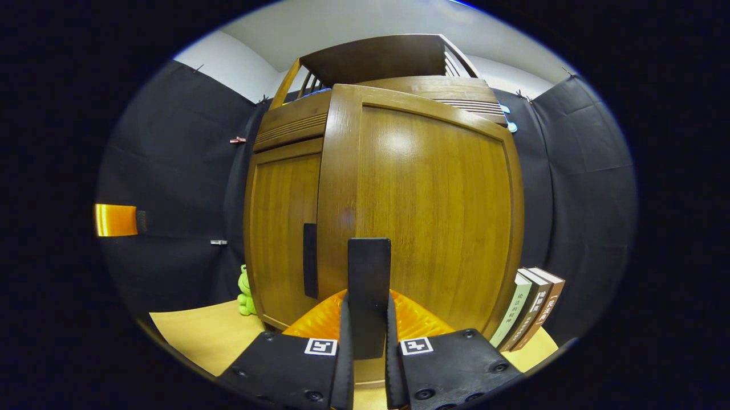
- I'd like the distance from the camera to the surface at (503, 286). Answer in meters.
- The camera is 0.191m from the surface at (503, 286).
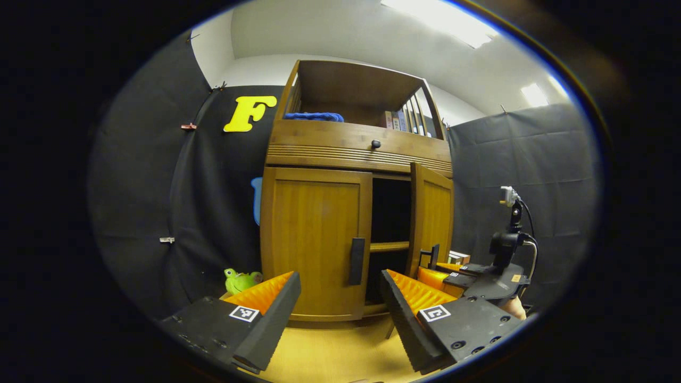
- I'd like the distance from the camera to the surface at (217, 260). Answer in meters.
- The camera is 0.689m from the surface at (217, 260).
